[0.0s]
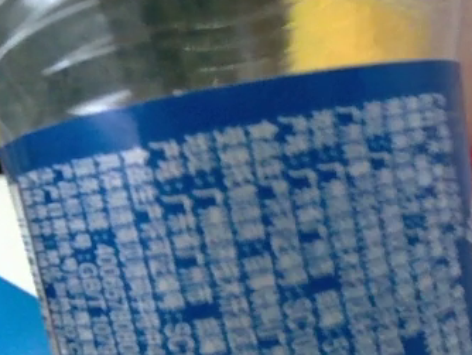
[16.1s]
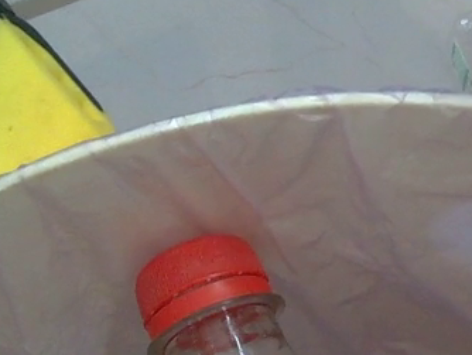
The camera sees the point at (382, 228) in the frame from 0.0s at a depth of 58mm.
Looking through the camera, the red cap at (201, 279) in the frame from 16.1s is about 118mm away.
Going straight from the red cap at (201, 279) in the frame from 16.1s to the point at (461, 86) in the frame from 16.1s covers 437mm.
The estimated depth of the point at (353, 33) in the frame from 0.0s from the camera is 63mm.
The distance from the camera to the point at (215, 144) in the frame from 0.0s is 56mm.
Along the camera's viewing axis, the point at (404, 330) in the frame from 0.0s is 58mm out.
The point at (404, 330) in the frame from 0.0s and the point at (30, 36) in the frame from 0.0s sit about 53mm from each other.
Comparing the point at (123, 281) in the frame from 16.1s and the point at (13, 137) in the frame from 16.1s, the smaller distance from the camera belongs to the point at (123, 281) in the frame from 16.1s.
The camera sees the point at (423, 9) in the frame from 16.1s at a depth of 554mm.
